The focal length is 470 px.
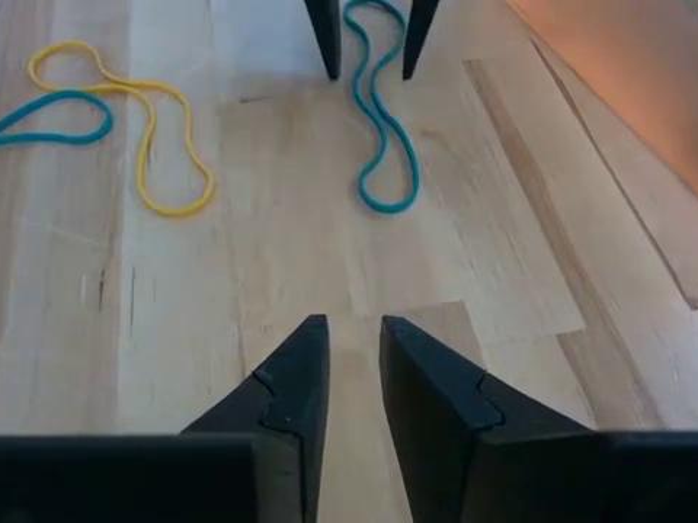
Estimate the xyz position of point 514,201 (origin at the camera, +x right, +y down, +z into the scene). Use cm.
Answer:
(7.3, -2.7, 21.6)

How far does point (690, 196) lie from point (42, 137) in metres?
0.302

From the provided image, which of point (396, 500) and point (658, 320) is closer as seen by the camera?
point (396, 500)

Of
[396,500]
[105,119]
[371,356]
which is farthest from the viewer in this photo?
[105,119]

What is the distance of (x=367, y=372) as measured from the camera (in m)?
0.174

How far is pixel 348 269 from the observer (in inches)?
7.64

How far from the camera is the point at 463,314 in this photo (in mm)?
188

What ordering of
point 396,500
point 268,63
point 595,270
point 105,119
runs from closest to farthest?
point 396,500 → point 595,270 → point 105,119 → point 268,63

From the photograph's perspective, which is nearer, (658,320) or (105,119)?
(658,320)

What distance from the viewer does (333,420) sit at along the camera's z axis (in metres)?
0.165

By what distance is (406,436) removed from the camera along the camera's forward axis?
0.088m

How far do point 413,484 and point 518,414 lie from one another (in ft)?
0.096

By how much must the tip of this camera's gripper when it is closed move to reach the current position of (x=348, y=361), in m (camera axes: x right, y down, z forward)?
(-0.004, 0.018, 0.066)

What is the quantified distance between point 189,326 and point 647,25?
0.232 metres

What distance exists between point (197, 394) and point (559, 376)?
131 mm

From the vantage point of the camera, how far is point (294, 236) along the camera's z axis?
0.657 ft

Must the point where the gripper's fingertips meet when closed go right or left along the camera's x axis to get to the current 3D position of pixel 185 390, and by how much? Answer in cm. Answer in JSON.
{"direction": "left", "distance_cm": 6.2}

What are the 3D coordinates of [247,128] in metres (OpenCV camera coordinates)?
(-0.049, -0.065, 0.228)

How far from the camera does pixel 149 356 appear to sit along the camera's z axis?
17.1 centimetres

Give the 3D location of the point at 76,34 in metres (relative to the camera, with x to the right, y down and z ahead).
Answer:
(-0.154, -0.128, 0.255)

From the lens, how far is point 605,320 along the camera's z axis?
19.0 cm

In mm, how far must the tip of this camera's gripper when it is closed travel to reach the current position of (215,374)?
83

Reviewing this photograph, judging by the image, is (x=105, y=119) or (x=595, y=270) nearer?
(x=595, y=270)

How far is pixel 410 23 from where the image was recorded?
21.6cm

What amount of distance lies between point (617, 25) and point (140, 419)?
10.46 inches

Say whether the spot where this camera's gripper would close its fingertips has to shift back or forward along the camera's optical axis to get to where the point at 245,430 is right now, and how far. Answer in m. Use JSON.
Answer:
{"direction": "back", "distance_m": 0.052}

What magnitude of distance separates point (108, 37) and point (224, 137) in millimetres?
104
